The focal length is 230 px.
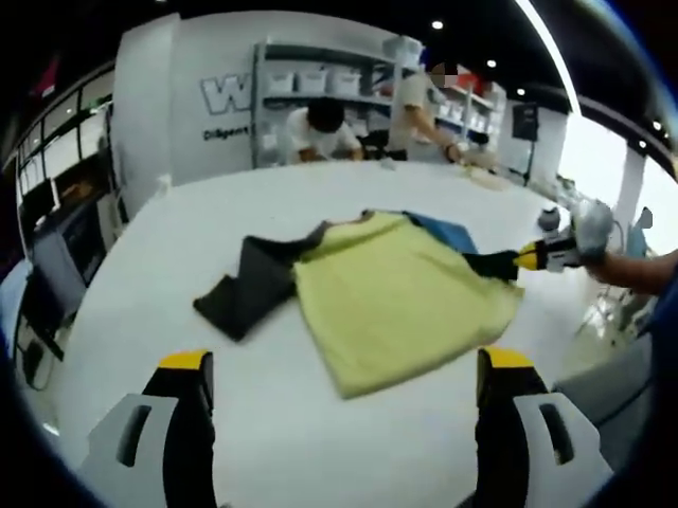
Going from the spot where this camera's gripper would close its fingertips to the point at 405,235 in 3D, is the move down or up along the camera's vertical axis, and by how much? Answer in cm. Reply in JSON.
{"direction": "up", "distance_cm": 9.0}

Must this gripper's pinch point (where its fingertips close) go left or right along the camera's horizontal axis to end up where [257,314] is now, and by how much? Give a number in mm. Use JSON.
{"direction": "left", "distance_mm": 106}

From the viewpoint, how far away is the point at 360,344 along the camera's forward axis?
0.24m

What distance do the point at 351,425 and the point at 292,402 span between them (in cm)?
6.1

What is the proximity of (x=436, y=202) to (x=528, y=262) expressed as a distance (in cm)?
44.9

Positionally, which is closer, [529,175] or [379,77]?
[529,175]

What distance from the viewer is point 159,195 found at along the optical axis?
2.237 feet

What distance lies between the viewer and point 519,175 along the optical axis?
156.7 cm

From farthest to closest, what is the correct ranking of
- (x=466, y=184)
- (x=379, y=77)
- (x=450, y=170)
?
(x=379, y=77) > (x=450, y=170) > (x=466, y=184)

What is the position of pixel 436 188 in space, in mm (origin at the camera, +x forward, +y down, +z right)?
(849, -269, 383)

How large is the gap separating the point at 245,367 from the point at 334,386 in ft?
0.32

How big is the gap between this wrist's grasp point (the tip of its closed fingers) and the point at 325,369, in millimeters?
120

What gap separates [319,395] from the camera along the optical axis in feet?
0.63

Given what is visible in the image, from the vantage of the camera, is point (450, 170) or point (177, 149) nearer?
point (450, 170)

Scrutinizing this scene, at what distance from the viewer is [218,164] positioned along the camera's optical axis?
2.18 metres

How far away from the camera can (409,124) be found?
130.0 cm

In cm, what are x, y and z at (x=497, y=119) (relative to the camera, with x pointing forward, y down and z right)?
(324.3, -280.8, 318.9)

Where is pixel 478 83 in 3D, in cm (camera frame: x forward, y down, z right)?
(300.5, -353.0, 277.2)

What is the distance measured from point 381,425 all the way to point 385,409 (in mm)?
19

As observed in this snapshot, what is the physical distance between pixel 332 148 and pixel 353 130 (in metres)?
1.27

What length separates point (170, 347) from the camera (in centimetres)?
20.5

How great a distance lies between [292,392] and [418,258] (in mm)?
307

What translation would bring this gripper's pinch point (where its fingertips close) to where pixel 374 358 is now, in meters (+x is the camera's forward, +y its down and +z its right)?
(0.102, 0.064, 0.036)

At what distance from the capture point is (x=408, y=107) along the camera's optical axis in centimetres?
124.0

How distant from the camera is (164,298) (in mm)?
270

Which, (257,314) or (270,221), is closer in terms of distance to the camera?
(257,314)

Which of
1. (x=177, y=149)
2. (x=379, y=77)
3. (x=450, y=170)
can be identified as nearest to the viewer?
(x=450, y=170)
